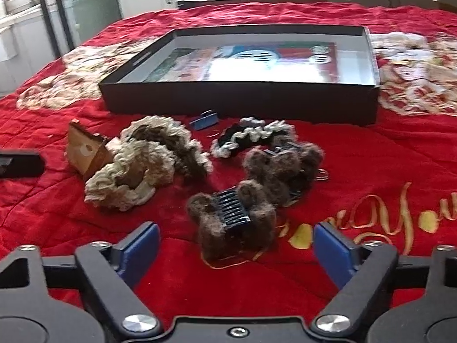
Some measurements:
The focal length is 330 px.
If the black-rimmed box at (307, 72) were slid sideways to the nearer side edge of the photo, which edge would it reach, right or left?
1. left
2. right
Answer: 2.
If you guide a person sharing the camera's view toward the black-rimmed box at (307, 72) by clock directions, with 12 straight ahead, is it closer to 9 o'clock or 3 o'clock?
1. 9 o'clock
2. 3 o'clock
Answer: 2.
